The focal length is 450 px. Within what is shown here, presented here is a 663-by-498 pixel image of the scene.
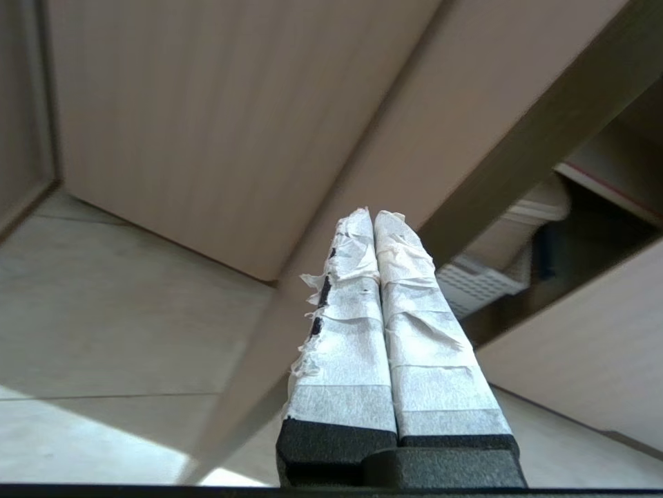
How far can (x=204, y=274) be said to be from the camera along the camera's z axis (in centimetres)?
90.2

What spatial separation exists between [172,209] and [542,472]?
945 mm

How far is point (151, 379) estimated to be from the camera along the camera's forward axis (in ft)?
2.468

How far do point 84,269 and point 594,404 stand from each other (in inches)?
41.80

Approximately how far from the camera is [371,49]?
0.492 m

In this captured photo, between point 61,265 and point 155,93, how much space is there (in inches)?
15.32

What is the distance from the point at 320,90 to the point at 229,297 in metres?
0.492

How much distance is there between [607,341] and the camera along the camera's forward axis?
2.571 feet

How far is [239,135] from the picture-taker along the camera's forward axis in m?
0.629

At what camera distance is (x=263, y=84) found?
557mm

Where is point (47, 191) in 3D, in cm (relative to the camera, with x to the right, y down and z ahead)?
(-53.8, -10.9, 84.6)

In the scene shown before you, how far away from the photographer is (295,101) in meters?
0.566

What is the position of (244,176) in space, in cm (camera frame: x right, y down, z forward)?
(-13.4, -11.0, 69.1)

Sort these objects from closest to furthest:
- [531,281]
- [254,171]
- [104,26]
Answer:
[104,26] → [254,171] → [531,281]

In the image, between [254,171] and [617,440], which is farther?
[617,440]

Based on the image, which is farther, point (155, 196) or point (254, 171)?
point (155, 196)

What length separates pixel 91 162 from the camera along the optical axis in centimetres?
74.7

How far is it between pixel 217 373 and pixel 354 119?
1.685 ft

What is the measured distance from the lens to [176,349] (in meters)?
0.800

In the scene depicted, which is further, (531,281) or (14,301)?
(531,281)

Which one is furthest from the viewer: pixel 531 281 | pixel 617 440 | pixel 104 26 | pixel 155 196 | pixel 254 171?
pixel 617 440

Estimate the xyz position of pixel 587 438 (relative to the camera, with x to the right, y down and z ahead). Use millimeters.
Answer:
(618, 458, 1068)

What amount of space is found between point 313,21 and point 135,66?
25.1cm
